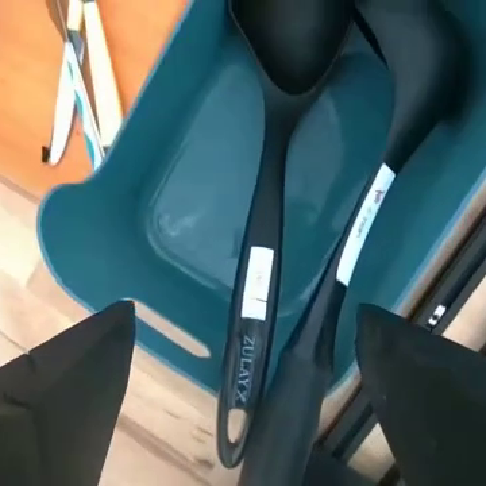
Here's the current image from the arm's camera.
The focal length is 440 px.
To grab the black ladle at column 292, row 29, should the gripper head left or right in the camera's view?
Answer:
right
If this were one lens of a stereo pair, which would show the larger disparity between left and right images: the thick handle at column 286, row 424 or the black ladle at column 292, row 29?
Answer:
the thick handle
